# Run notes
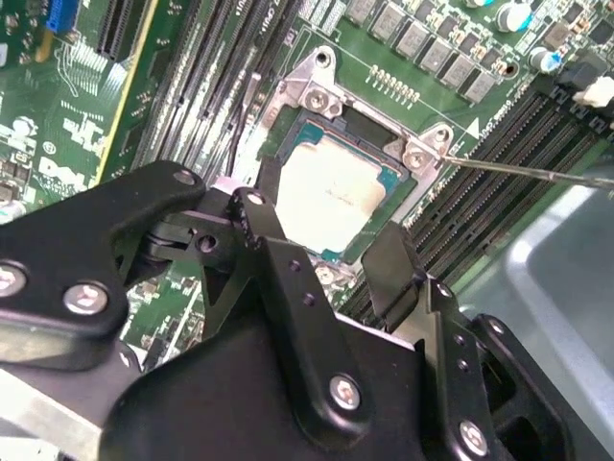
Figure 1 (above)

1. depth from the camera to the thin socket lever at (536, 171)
4.4 inches
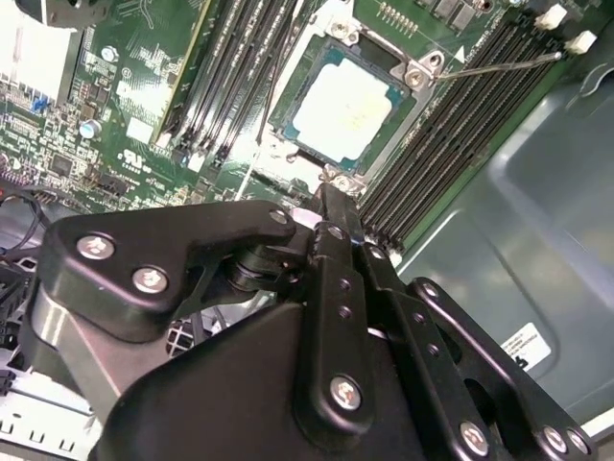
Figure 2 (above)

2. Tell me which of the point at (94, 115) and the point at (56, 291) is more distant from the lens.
the point at (94, 115)
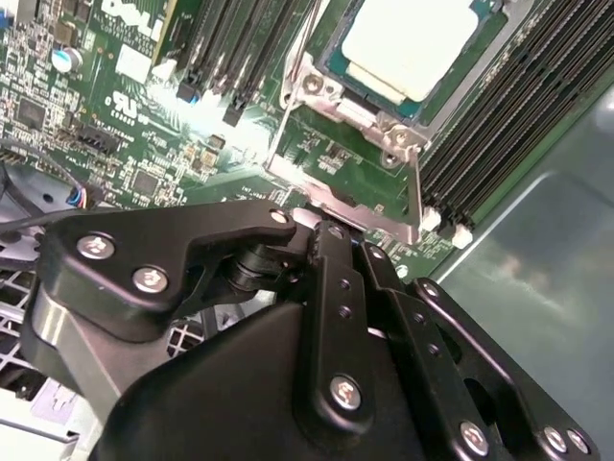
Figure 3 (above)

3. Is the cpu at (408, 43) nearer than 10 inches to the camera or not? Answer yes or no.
yes
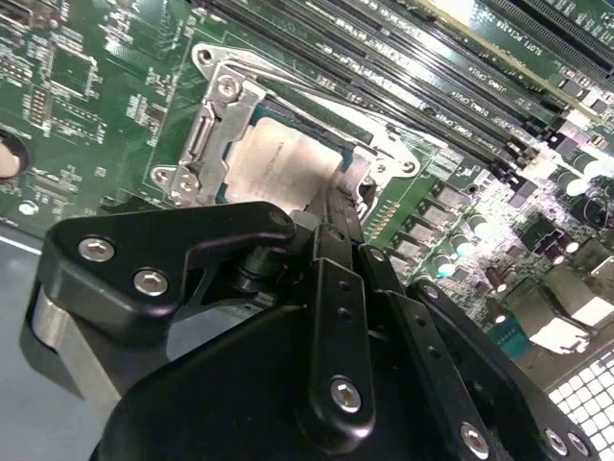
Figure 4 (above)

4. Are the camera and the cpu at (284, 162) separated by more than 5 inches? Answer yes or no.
yes
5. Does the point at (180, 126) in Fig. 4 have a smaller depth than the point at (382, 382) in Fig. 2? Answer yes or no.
no
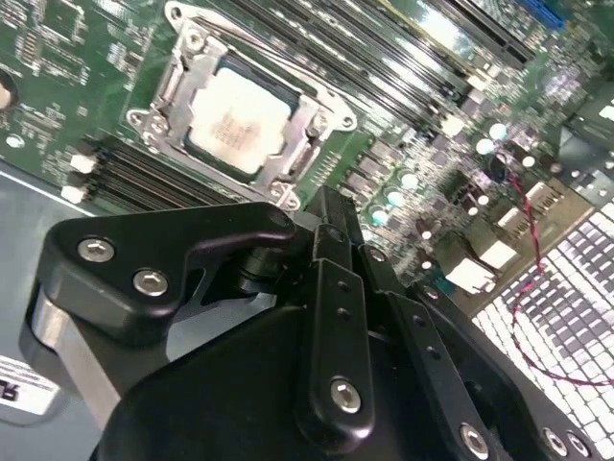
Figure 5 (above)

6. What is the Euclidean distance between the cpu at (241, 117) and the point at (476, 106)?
4.4 inches
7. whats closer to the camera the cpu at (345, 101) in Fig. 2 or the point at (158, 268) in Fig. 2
the point at (158, 268) in Fig. 2
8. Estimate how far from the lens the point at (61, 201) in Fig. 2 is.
9.7 inches
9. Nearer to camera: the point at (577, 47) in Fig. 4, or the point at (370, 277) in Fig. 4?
the point at (370, 277) in Fig. 4
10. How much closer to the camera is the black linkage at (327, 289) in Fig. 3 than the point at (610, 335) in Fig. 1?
1.5 inches
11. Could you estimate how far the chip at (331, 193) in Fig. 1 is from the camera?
6.3 inches
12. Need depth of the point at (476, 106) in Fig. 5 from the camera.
6.9 inches
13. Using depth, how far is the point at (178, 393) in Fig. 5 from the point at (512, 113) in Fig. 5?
8.0 inches
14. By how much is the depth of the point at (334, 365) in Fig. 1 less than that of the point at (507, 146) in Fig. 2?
6.1 inches
